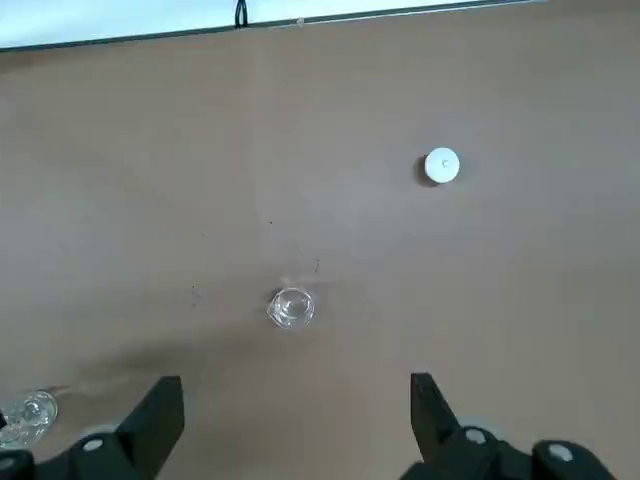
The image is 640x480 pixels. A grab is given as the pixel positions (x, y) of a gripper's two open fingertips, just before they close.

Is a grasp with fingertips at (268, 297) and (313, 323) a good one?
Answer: Yes

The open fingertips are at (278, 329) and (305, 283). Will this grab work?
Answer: Yes

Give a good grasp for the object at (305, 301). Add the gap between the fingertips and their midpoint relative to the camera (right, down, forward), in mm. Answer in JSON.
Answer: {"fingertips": [[266, 298], [318, 315]], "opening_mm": 85, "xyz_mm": [-45, 101, 600]}

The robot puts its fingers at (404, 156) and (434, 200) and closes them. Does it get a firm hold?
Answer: No

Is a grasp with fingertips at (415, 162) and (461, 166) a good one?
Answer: Yes

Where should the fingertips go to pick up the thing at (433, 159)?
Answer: [[427, 147], [448, 187]]

